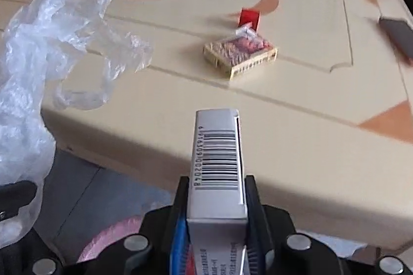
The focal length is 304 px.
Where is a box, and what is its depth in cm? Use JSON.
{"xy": [218, 160], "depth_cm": 11.4}
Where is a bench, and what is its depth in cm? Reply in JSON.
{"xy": [317, 140], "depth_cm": 34.1}
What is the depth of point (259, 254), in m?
0.075
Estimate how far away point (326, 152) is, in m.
0.330
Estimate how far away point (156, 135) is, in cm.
32.1
